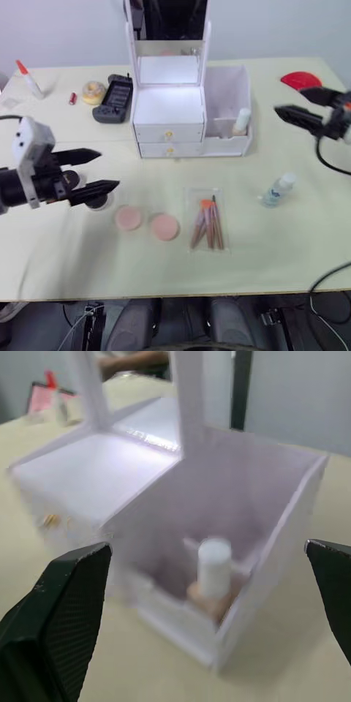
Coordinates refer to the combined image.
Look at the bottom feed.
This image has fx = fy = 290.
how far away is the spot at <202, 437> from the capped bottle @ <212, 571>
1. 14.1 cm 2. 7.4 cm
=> 1.
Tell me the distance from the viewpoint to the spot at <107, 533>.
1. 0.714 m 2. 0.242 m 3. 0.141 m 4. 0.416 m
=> 2.
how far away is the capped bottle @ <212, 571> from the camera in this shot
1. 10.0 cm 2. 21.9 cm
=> 2.
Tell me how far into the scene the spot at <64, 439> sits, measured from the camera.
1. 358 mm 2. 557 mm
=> 1.
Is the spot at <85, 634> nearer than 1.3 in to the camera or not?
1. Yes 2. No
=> 2.
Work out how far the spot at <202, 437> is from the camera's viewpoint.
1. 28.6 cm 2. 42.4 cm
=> 1.
